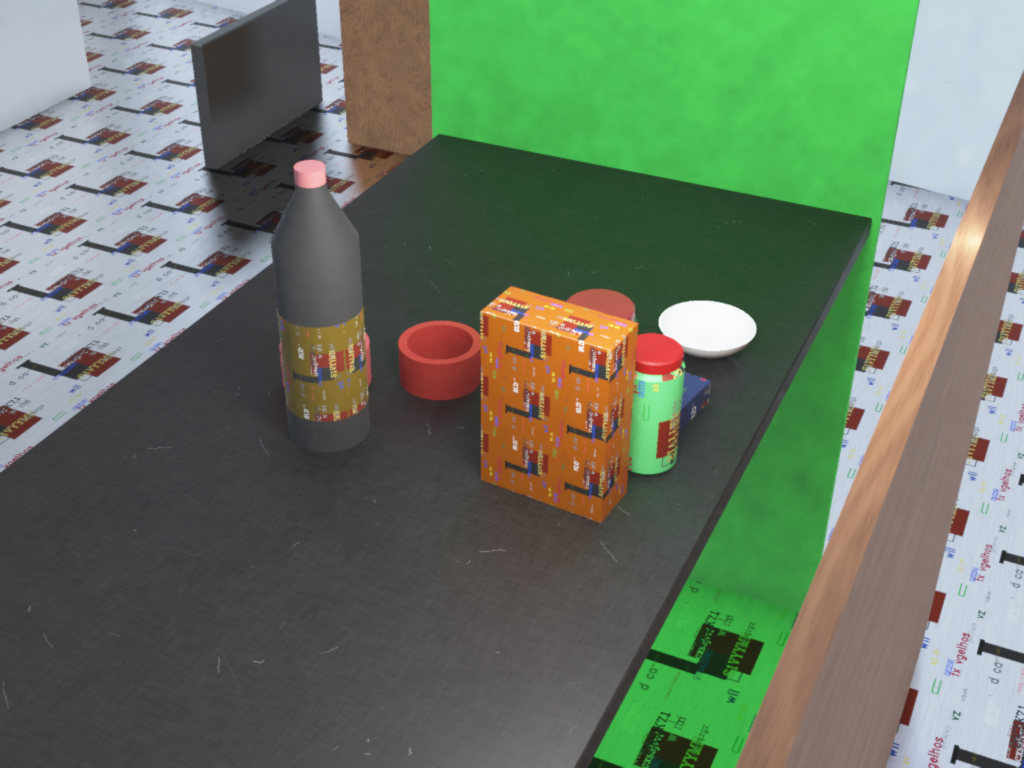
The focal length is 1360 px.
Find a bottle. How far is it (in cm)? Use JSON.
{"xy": [320, 317], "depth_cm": 136.2}
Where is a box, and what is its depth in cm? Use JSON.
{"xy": [556, 401], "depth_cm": 130.9}
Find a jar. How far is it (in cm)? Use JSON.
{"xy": [656, 404], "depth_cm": 136.8}
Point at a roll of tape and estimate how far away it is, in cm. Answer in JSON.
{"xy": [440, 373], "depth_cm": 151.9}
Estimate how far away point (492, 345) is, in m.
1.316
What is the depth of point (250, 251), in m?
3.452
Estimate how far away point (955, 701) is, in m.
2.185
